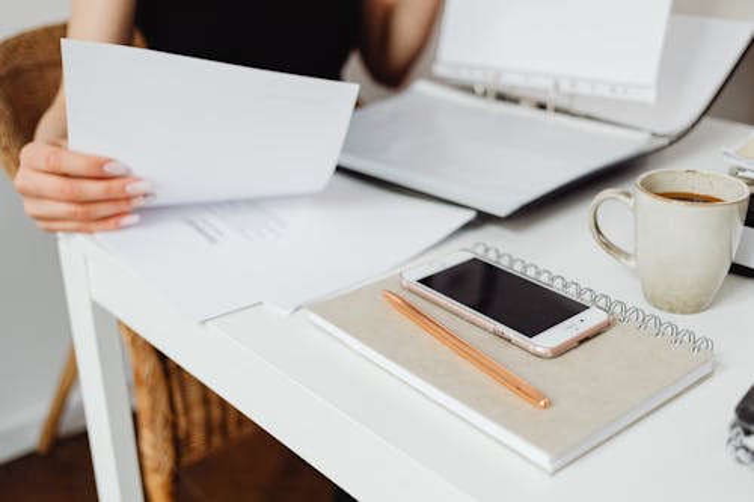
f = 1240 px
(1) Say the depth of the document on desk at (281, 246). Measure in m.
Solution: 0.98 m
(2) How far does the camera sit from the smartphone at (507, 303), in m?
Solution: 0.84 m
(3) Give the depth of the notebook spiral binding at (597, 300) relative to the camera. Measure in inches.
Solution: 35 in
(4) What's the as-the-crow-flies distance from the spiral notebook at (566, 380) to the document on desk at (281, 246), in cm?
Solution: 30 cm
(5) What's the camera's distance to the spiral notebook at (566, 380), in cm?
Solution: 77 cm
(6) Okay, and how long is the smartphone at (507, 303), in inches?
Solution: 5 in
